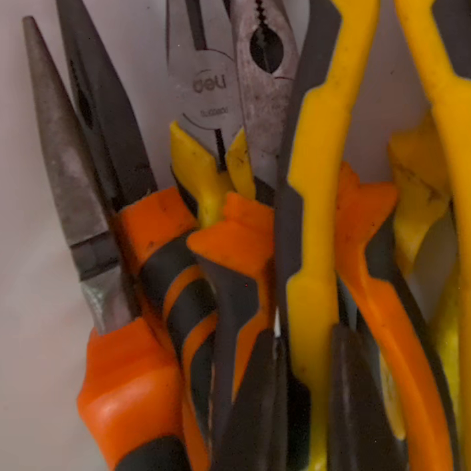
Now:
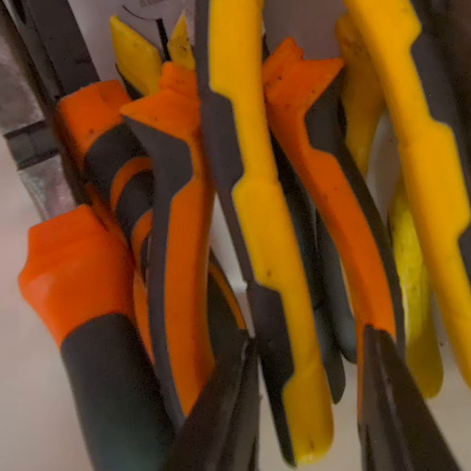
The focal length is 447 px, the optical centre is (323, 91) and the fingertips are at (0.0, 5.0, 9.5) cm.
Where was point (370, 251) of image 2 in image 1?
[424, 380]
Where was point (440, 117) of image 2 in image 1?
out of view
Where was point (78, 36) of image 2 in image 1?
[140, 142]
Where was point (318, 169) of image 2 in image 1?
[376, 298]
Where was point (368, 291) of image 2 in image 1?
[423, 423]
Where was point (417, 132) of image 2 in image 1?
out of view
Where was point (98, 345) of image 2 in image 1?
[148, 469]
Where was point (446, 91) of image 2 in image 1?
out of view
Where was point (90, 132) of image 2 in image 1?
[149, 244]
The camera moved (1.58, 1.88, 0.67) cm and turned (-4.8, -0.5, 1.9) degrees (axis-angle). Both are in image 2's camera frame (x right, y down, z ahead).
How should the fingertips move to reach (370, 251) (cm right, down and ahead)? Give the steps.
Match in image 1: (424, 380)
Lens distortion: small, but non-square pixels can throw off triangulation
Depth ≈ 9.7 cm
Right of the camera ≈ 1.0 cm
Down from the camera ≈ 3.3 cm
From the fingertips = (right, down, depth) − fingertips = (1.0, 3.3, 9.7) − (0.0, 5.0, 9.5) = (1.0, -1.7, 0.2) cm
Between the fingers? maybe
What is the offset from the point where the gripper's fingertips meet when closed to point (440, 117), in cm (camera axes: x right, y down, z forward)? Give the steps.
Match in image 1: out of view, so can't triangulate
Depth ≈ 8.7 cm
Right of the camera = (x − centre x) × depth / focal length = (440 − 323) × 8.7 / 447 = 2.3 cm
Down from the camera = (y − centre y) × depth / focal length = (117 − 91) × 8.7 / 447 = 0.5 cm
From the fingertips = (right, down, depth) − fingertips = (2.3, 0.5, 8.7) − (0.0, 5.0, 9.5) = (2.3, -4.5, -0.8) cm
Between the fingers? no
